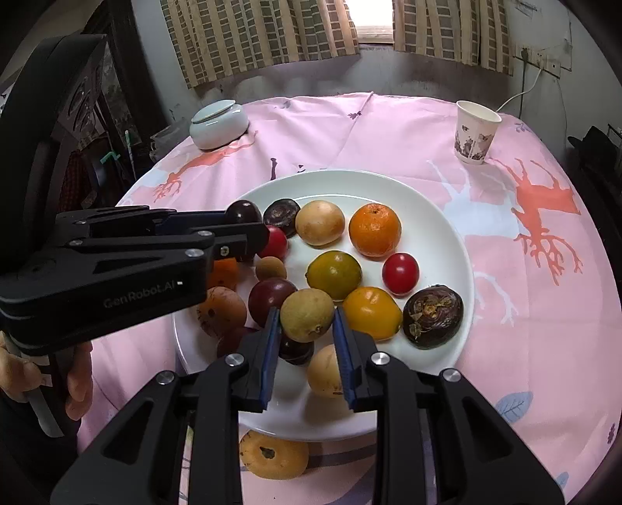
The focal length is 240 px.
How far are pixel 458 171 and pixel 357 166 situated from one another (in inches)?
5.81

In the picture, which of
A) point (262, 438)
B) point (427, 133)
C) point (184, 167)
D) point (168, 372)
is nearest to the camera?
point (168, 372)

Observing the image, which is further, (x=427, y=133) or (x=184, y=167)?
(x=184, y=167)

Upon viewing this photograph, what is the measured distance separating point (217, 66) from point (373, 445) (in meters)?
1.36

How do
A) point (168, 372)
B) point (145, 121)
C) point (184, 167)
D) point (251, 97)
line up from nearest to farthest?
point (168, 372)
point (184, 167)
point (251, 97)
point (145, 121)

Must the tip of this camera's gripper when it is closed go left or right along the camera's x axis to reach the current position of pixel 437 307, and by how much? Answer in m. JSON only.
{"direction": "right", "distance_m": 0.085}

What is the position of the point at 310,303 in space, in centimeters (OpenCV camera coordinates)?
(0.1, 2.3, 11.3)

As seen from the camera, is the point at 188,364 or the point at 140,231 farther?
the point at 188,364

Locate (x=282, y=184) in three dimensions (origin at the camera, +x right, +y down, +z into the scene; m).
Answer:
(-0.028, -0.079, 0.262)

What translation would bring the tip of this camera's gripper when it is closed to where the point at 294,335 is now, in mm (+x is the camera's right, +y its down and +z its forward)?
(-8, 4, -16)

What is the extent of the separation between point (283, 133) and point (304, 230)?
1.002 ft

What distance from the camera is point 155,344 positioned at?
19.8 cm

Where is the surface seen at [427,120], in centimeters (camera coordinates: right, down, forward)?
(23.3, -26.1, 37.0)

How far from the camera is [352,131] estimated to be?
1.242 feet

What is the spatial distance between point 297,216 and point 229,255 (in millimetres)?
115

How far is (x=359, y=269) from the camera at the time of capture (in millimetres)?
176

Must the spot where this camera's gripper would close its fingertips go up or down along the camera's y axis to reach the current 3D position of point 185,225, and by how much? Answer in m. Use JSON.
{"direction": "up", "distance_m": 0.055}

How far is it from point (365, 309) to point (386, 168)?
226 mm

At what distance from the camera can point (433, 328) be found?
5.27 inches

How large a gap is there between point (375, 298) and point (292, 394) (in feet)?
0.30

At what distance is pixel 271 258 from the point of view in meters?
0.20

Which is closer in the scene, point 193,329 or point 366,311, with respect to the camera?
point 366,311

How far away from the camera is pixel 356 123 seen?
0.39 m

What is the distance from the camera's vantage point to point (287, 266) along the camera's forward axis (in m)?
0.22

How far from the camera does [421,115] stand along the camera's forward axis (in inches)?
15.12

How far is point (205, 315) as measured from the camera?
0.17 meters

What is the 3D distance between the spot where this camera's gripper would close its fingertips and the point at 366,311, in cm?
4.1
